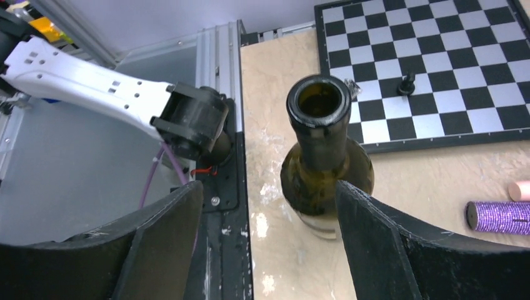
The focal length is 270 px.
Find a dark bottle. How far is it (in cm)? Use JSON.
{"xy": [326, 159], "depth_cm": 14.9}
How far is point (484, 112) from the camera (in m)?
0.367
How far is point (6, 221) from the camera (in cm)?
50.0
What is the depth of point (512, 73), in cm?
37.9
